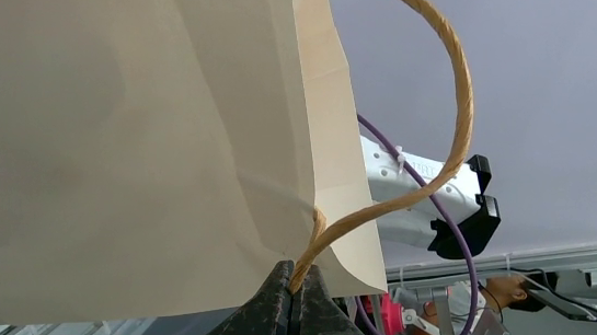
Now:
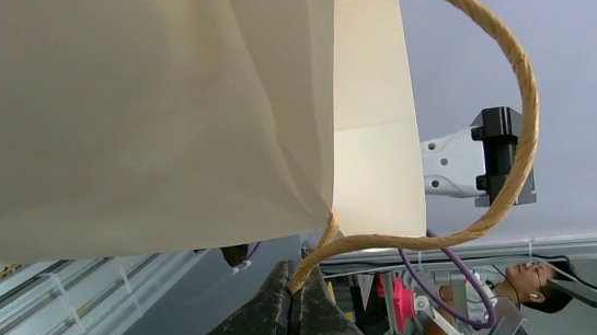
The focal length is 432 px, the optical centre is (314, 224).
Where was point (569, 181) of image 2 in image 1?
[540, 195]
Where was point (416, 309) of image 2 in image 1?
[405, 322]
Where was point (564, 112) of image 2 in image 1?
[531, 130]
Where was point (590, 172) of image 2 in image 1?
[561, 186]
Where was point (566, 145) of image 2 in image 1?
[536, 161]
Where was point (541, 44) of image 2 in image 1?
[505, 66]
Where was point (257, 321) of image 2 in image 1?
on the gripper
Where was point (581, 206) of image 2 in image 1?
[554, 219]
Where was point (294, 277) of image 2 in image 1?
on the gripper
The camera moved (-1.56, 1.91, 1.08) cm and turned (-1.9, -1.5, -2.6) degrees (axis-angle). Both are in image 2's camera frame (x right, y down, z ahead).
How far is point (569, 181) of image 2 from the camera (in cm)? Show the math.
In image 1: (540, 195)
Lens distortion: small
Without the rotation = (540, 195) rotated by (1.9, 1.5, 2.6) degrees = (557, 191)
Parallax in x = 557 − 569 = -12 px
Pixels from centre = 557 − 314 = 243 px
Depth = (focal length × move right − pixels from centre × move ahead) / parallax = (432 × (-1.56) − 243 × 1.08) / (-12) = (-673.92 − 262.44) / (-12) = -936.36 / (-12) = 78.0 cm
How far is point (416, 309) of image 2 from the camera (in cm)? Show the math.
In image 1: (405, 322)
Lens distortion: small
Without the rotation = (405, 322) rotated by (1.9, 1.5, 2.6) degrees = (412, 312)
Parallax in x = 412 − 416 = -4 px, too small to triangulate
Depth ≈ 168.4 cm
